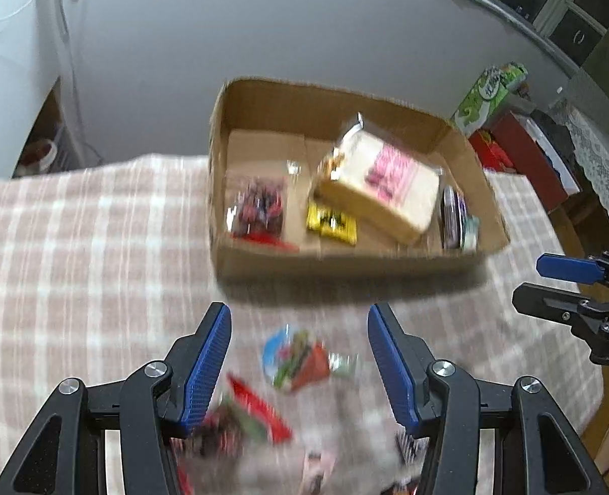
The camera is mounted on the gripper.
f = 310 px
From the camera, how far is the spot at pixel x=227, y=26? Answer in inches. Approximately 19.3 inches.
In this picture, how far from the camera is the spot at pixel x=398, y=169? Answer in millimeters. Approximately 265 millimeters.
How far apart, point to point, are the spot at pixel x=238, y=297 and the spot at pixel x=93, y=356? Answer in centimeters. Approximately 11.9 centimeters.
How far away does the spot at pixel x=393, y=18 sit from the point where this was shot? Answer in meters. Approximately 0.536 meters.
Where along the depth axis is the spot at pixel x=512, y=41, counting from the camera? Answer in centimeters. Approximately 59.7 centimeters.
